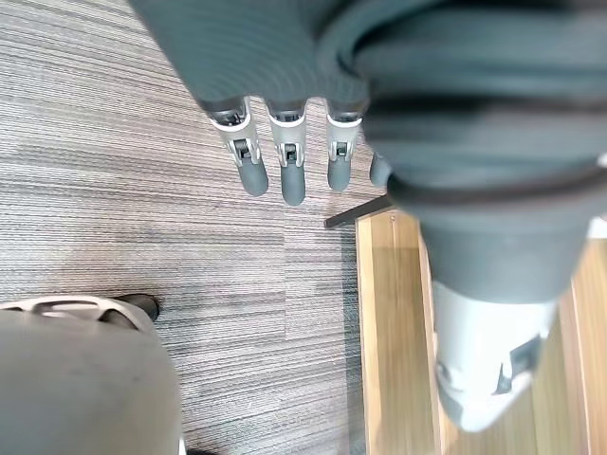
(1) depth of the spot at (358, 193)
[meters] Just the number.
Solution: 0.710
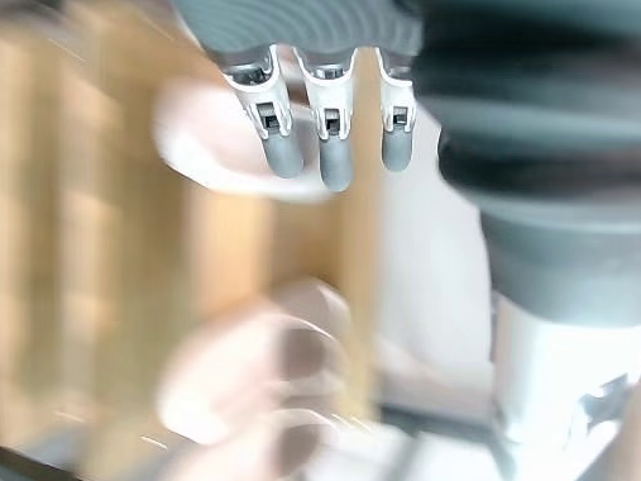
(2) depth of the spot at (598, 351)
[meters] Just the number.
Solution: 0.061
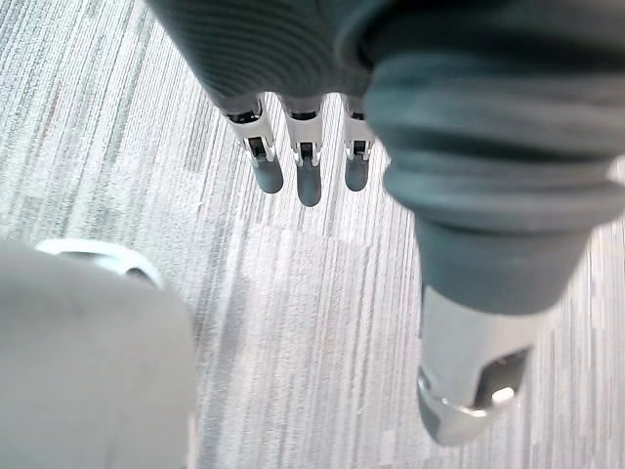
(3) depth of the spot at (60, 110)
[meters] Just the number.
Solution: 0.453
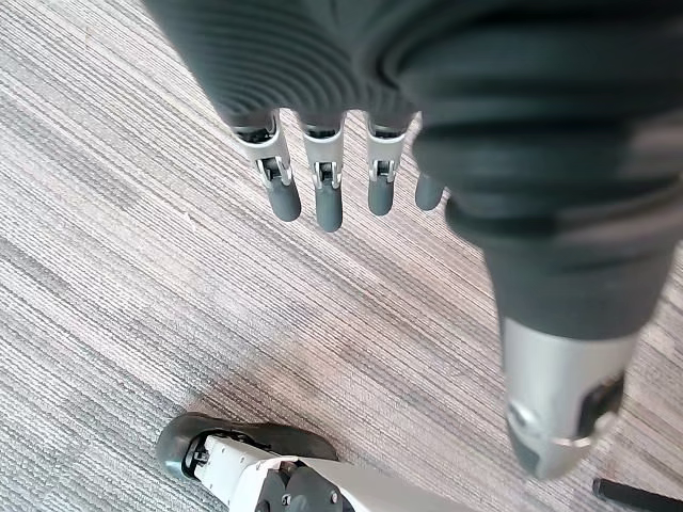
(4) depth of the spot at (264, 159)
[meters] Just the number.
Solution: 0.130
